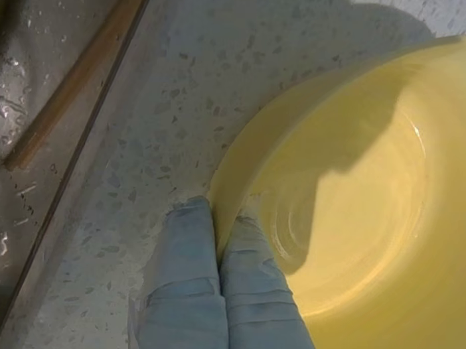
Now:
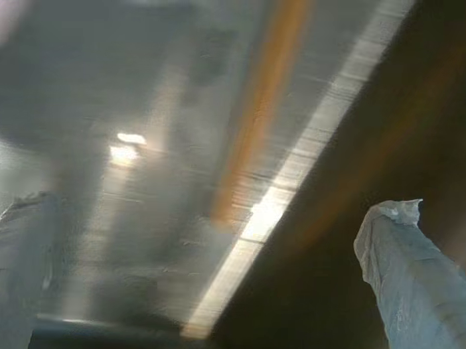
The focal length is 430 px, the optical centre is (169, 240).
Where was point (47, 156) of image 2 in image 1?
out of view
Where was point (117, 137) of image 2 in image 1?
out of view
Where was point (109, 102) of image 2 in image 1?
out of view
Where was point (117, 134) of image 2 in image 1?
out of view
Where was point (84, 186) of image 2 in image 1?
out of view
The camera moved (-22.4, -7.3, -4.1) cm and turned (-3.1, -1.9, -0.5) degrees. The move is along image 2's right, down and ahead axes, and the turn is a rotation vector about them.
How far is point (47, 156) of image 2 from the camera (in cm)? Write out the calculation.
Match in image 1: out of view, so can't triangulate
Estimated depth ≈ 26.7 cm
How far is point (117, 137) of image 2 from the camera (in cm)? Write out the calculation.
Match in image 1: out of view, so can't triangulate
Estimated depth ≈ 28.1 cm
